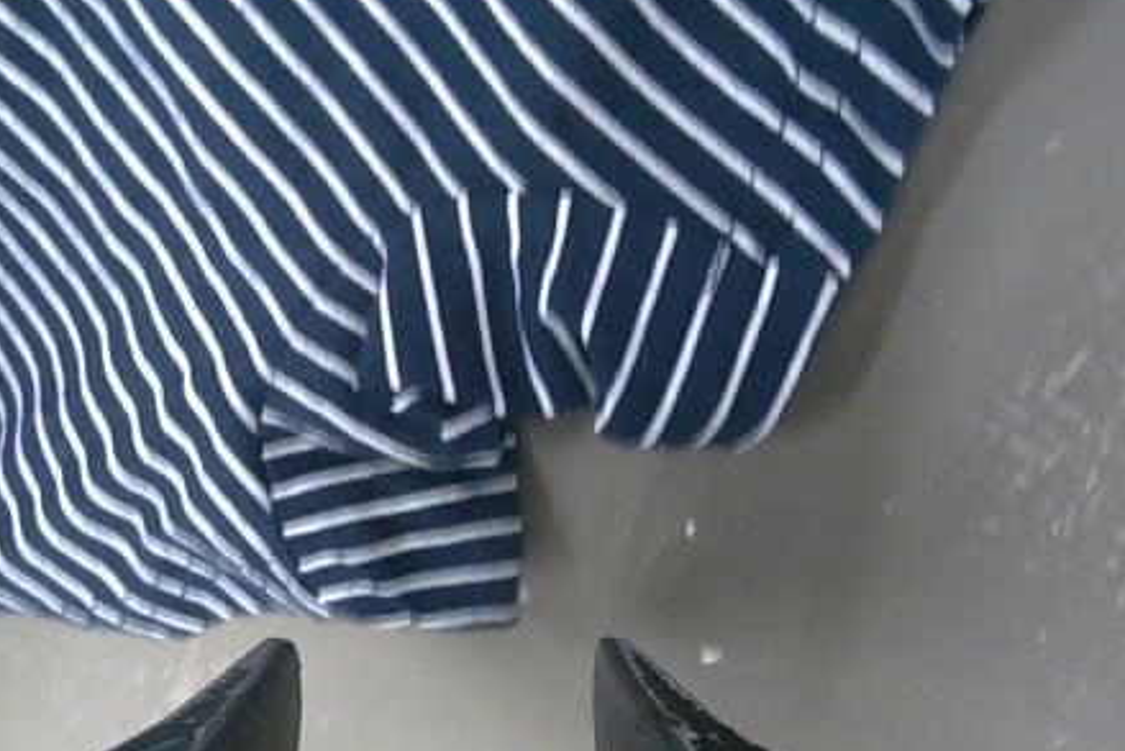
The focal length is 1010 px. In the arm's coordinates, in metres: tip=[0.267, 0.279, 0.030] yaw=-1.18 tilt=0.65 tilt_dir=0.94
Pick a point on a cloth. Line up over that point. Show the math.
Cloth: pixel (131, 257)
Going straight down, the gripper lands at: (465, 638)
Error right in the picture ≈ -0.058 m
Error up in the picture ≈ 0.055 m
Picture right, in the arm's axes = (cos(yaw), sin(yaw)) = (cos(-1.18), sin(-1.18)) = (0.381, -0.925)
Picture up, in the arm's axes = (-sin(yaw), cos(yaw)) = (0.925, 0.381)
Move = error right * picture right + error up * picture up = -0.058 * (0.381, -0.925) + 0.055 * (0.925, 0.381) = (0.029, 0.075) m
New position = tip + move = (0.267, 0.279) + (0.029, 0.075) = (0.296, 0.354) m
Length of the move = sqrt(0.029^2 + 0.075^2) = 0.080 m
Already lined up (within 0.02 m)? 0.080 >= 0.02, so no
